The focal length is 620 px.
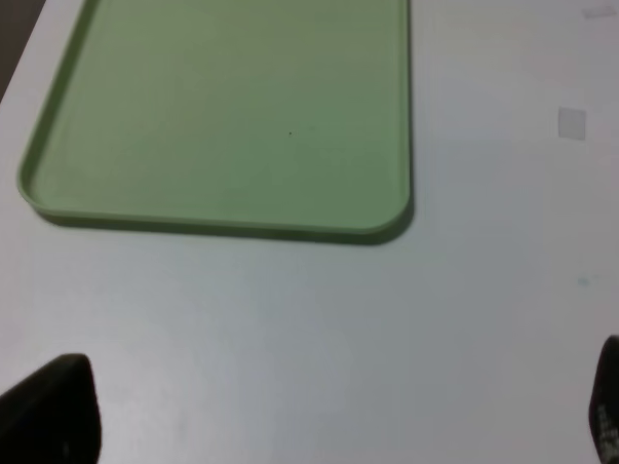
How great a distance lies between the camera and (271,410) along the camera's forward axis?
33.8 centimetres

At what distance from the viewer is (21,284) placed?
1.255ft

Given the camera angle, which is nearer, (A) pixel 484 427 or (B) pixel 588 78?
(A) pixel 484 427

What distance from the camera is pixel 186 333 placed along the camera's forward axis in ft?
1.191

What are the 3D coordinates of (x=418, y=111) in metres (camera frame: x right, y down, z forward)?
(0.078, -0.086, 0.444)

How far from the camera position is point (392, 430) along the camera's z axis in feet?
1.084

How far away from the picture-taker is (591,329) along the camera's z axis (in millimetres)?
359

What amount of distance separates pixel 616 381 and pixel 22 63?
487 mm

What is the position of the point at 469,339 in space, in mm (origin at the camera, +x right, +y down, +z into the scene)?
(92, 62, 357)

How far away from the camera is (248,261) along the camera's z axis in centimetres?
38.7

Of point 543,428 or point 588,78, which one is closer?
point 543,428

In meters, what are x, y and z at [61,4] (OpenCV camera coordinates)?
(-0.203, -0.186, 0.521)

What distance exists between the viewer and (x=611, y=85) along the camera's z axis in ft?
1.486

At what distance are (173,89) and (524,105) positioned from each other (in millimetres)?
251

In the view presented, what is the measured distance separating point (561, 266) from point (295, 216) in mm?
167

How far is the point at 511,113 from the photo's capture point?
44.1 centimetres

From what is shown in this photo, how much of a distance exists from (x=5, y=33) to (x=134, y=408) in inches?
13.19

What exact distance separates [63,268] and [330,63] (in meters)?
0.236

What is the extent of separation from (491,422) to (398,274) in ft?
0.324

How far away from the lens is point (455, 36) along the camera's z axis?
485 mm
